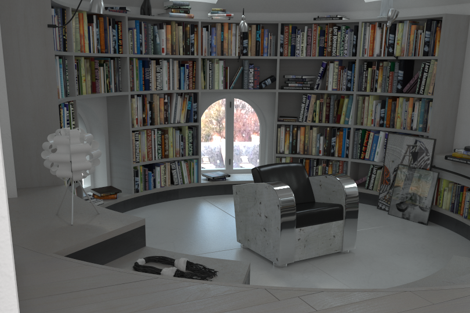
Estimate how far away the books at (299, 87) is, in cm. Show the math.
Edge pixels: (280, 87), (313, 87)
Physical size ~ 39.7 cm
Size in pixels = 313 - 280 = 33 px
Focal length ~ 510 px
Depth = focal length * physical size / size in pixels = 510 * 39.7 / 33 = 613.5 cm
